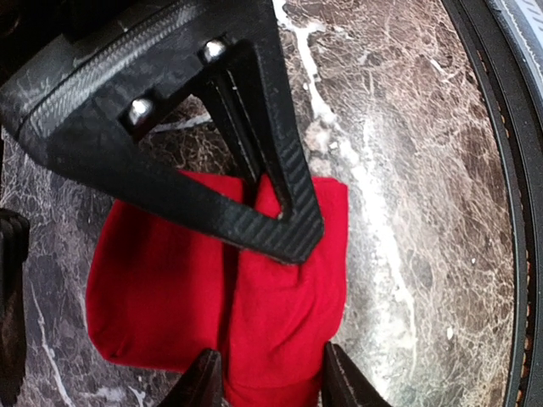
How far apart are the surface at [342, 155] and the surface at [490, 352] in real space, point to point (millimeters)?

120 millimeters.

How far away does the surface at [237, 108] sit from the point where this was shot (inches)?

3.0 inches.

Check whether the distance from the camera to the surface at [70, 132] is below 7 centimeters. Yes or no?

Yes.

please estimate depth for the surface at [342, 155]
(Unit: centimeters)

11.8 centimeters.

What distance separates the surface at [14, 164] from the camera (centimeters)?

12.7 centimeters.

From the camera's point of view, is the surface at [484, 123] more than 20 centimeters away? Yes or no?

No.

